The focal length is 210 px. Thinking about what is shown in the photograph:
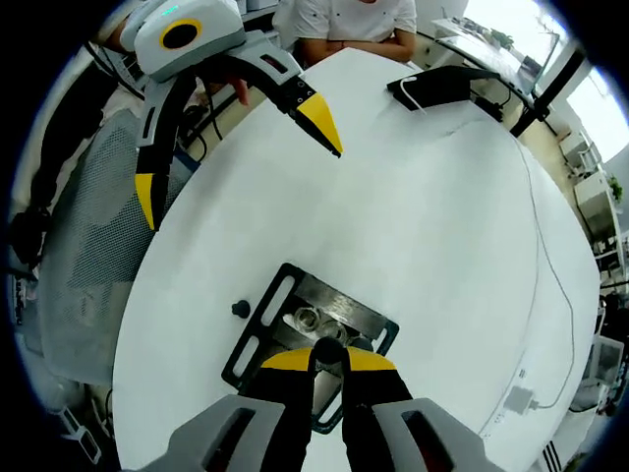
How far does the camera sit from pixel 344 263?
212 mm

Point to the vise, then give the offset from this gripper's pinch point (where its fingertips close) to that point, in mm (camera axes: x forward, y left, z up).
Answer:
[257, 333], offset (64, 70, -23)

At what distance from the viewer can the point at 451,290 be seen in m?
0.207

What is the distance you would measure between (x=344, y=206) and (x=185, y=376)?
11.18 inches

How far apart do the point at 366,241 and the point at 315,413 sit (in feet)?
0.608

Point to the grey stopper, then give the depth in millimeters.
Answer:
(329, 351), 114 millimeters

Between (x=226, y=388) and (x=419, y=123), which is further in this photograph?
(x=419, y=123)

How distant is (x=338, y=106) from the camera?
0.264 m

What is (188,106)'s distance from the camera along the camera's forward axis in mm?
932

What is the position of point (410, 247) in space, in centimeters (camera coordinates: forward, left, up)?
(21.7, -9.6, 0.2)

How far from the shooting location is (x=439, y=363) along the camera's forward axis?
189mm

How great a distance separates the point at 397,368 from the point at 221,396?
20.3cm

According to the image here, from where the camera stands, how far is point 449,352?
0.192 metres

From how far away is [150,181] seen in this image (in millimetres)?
110

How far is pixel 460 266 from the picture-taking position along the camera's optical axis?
8.41 inches

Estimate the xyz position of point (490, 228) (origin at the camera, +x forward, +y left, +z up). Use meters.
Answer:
(0.226, -0.238, 0.029)

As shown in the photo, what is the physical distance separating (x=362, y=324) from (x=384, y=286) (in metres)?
0.064

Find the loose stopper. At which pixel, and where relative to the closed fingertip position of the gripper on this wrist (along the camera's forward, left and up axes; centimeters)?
[239,309], offset (6.4, 8.8, 0.2)

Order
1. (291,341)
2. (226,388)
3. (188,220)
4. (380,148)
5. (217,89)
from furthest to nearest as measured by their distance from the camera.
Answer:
(217,89) > (380,148) > (188,220) > (226,388) > (291,341)

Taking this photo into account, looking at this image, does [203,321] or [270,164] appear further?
[270,164]
